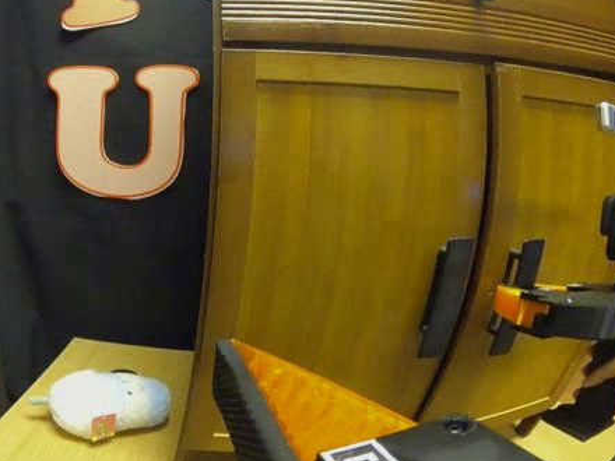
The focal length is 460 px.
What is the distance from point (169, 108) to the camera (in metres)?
0.84

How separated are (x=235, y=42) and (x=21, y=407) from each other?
0.67 m

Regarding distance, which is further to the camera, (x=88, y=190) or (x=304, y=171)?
(x=88, y=190)

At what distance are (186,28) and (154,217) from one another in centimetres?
46.9

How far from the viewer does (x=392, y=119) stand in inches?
16.94

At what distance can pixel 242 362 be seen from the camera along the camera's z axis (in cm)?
14.7

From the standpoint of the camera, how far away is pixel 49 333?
94.5 cm

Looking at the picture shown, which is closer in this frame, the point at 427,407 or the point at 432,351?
the point at 432,351

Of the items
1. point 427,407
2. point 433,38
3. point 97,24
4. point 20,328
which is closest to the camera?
point 433,38

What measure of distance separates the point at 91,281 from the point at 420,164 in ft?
2.61

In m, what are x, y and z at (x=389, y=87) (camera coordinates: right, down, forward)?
(0.089, -0.150, 0.421)

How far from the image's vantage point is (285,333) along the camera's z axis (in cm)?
46.7

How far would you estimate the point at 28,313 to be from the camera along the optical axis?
929mm

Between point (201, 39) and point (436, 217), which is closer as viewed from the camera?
point (436, 217)

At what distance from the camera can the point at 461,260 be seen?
442 mm

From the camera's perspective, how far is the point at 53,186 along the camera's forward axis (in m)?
0.86

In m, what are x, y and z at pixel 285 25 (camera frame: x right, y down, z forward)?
(-0.008, -0.215, 0.387)

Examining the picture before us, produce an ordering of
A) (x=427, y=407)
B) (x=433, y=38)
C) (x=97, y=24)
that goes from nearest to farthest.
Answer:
(x=433, y=38) < (x=427, y=407) < (x=97, y=24)

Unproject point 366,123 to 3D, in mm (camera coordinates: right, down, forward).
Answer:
(62, -112, 426)

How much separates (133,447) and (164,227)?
20.91 inches

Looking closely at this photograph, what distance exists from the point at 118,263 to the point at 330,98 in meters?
0.71

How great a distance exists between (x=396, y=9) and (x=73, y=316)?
97.6 cm

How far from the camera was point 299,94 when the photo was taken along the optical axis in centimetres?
40.6
